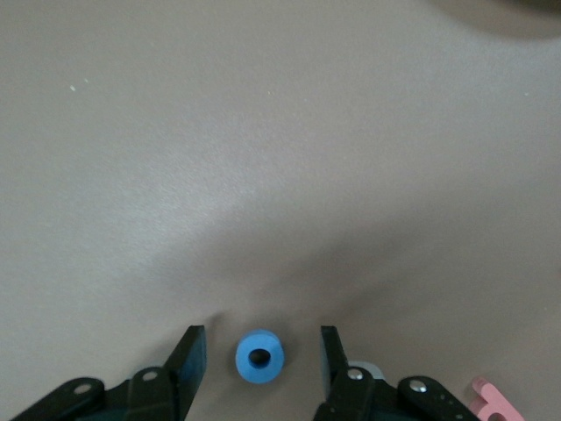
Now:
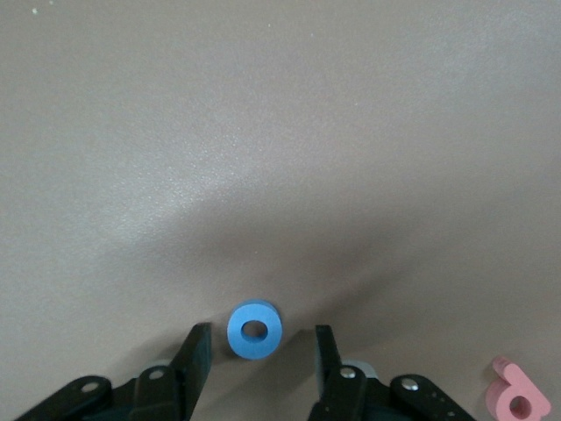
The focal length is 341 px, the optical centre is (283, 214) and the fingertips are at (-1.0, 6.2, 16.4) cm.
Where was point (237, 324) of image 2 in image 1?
[245, 351]
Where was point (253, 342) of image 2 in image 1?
[258, 368]
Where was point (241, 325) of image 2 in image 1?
[248, 353]
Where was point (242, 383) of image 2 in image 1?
[249, 407]
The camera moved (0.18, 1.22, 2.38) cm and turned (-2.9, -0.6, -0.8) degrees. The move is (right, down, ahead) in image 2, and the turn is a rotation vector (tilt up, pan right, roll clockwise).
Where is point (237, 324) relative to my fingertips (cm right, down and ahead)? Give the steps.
Match in image 1: (245, 351)
Lens distortion: small, but the point shifts too little to triangulate reliably
Depth by eye ≈ 15.0 cm
Right of the camera = (x − centre x) × depth ÷ focal length = (237 − 283) × 15.0 ÷ 341 = -2.0 cm
Down from the camera = (y − centre y) × depth ÷ focal length = (324 − 214) × 15.0 ÷ 341 = 4.8 cm
Offset = (right, down, depth) − fingertips = (-2.0, 4.8, 15.0) − (-1.0, 6.2, 16.4) = (-1.0, -1.4, -1.4) cm
Between the fingers? maybe
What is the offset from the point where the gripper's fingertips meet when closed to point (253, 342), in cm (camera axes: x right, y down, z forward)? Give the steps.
Match in image 1: (258, 368)
Lens distortion: small
Corrected for the turn = (258, 368) rotated by (2.9, 0.6, 0.8) degrees = (260, 347)
Disparity in x = 260 − 253 = 7 px, too small to triangulate
Depth by eye ≈ 15.2 cm
Right of the camera = (x − centre x) × depth ÷ focal length = (253 − 283) × 15.2 ÷ 341 = -1.3 cm
Down from the camera = (y − centre y) × depth ÷ focal length = (342 − 214) × 15.2 ÷ 341 = 5.7 cm
Offset = (right, down, depth) − fingertips = (-1.3, 5.7, 15.2) − (-1.0, 6.2, 16.4) = (-0.3, -0.5, -1.2) cm
Between the fingers? yes
